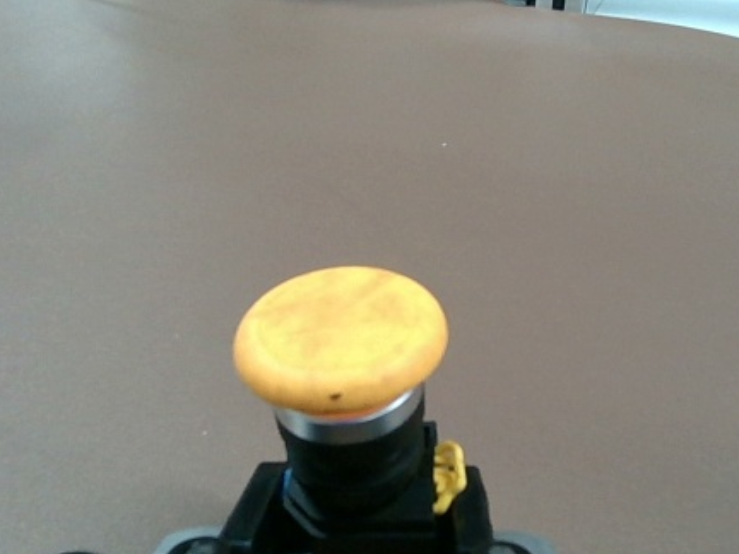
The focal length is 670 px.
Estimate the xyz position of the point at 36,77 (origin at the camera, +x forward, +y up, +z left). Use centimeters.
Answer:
(47.7, 14.0, 23.3)

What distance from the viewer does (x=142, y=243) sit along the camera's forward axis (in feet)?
0.955

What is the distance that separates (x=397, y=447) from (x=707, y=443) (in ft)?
0.394

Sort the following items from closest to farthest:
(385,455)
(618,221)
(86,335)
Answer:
1. (385,455)
2. (86,335)
3. (618,221)

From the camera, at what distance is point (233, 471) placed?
0.623 feet

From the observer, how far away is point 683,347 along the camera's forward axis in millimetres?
227

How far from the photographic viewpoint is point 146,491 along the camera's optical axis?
7.28 inches

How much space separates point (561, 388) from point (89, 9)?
0.608 metres

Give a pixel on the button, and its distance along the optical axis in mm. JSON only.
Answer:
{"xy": [342, 335], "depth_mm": 112}

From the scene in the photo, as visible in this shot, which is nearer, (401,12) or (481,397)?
(481,397)

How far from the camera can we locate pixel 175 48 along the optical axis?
20.84 inches

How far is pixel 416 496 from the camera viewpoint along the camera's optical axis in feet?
0.423

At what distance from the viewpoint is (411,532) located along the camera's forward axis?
126 mm

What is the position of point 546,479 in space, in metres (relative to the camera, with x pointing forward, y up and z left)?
(0.183, -0.057, -0.050)

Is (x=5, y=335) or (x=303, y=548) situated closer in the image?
(x=303, y=548)

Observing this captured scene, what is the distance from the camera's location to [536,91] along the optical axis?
439mm

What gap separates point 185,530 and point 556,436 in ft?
0.352

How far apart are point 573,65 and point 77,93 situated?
1.142 feet
